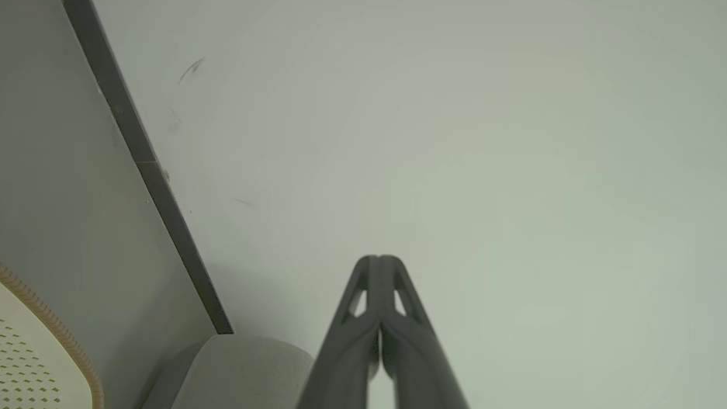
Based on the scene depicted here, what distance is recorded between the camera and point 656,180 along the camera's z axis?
41.1 cm

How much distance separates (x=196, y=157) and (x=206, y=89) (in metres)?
0.098

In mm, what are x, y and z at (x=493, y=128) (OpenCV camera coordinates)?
(147, -86, 424)

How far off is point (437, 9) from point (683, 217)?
38.2cm

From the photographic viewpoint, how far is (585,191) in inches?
17.00

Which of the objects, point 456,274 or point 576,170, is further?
point 456,274

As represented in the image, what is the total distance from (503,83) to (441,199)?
150 mm

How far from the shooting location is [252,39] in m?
0.438

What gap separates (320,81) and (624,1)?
1.039ft

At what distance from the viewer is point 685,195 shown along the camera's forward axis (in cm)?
41.2

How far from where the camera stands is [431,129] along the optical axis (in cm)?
43.8

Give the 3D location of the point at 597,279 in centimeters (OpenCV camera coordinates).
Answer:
(32.8, 10.5, 49.5)

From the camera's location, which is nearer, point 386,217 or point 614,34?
point 614,34

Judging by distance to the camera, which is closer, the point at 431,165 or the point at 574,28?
the point at 574,28

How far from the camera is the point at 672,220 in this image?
1.414 feet

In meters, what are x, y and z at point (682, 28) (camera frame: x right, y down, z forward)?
(0.312, -0.174, 0.352)

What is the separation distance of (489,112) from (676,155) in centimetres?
21.6

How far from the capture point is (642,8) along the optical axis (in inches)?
13.89

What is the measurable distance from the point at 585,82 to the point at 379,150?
0.234 meters

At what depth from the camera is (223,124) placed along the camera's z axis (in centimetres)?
48.9

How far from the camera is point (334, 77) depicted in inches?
17.20
